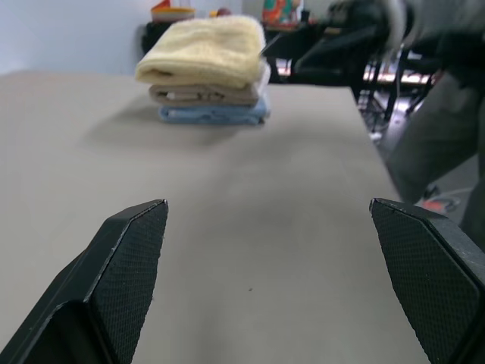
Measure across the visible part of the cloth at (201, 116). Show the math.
Physical size ≈ 16.3 cm
Edges: (163, 120), (270, 109)
Size in pixels = √((270 - 163)² + (120 - 109)²) = 108 px
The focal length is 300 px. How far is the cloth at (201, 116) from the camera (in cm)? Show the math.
Distance = focal length · physical size / size in pixels = 300 · 16.3 / 108 = 45.3 cm
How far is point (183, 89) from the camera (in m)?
0.428
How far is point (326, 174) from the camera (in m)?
0.337
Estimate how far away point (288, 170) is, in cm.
34.3
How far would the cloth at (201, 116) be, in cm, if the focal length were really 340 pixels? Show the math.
Distance = focal length · physical size / size in pixels = 340 · 16.3 / 108 = 51.3 cm
